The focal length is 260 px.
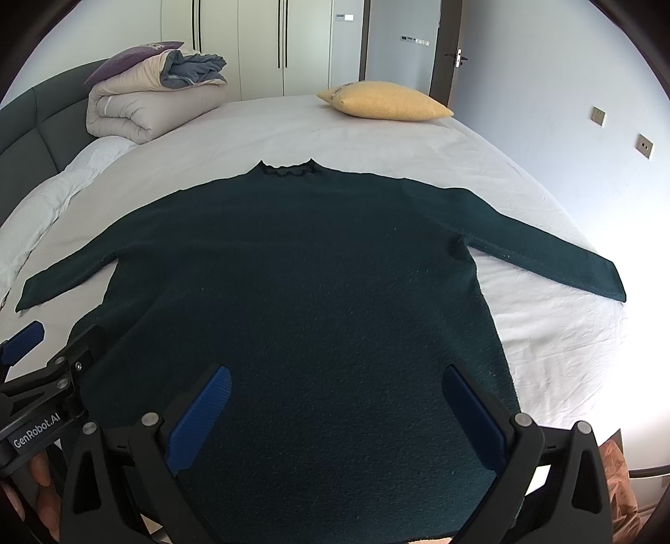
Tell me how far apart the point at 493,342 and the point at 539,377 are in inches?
2.61

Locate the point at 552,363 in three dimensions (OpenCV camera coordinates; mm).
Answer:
(224, 76, 188)

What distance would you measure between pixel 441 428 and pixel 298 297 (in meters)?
0.166

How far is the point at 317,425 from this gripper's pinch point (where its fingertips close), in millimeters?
71

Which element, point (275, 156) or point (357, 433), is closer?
point (357, 433)

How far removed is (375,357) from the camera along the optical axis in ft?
0.655

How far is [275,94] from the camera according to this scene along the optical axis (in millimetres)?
1685

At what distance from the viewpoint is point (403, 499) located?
0.127 meters

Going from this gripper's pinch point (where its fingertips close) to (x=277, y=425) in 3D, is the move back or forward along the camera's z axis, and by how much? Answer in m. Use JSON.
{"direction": "forward", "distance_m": 0.033}

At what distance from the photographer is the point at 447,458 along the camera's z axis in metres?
0.144

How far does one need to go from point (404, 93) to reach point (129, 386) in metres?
0.971

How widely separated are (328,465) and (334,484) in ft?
0.050

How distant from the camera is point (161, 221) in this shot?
0.320 m

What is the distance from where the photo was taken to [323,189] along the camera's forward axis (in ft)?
1.198

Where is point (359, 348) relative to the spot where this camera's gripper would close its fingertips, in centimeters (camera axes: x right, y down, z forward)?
(1.7, 1.1, 7.5)

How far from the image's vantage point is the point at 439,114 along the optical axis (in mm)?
690

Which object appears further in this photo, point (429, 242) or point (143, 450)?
point (429, 242)

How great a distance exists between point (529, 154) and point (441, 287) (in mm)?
1667

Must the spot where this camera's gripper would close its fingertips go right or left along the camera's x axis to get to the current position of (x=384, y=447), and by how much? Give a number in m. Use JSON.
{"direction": "right", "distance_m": 0.032}

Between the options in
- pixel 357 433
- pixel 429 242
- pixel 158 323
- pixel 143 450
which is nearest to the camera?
pixel 143 450

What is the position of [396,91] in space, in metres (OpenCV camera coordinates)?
(0.196, -0.650, 0.645)

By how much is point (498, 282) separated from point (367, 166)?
12.52 inches

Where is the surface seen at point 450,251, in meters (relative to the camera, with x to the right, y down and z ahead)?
(0.134, -0.045, 0.281)

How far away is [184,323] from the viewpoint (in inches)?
8.32

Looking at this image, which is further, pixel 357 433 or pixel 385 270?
pixel 385 270

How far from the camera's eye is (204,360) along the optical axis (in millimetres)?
191

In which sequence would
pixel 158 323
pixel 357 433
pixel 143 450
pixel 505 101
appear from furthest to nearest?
pixel 505 101 > pixel 158 323 > pixel 357 433 > pixel 143 450
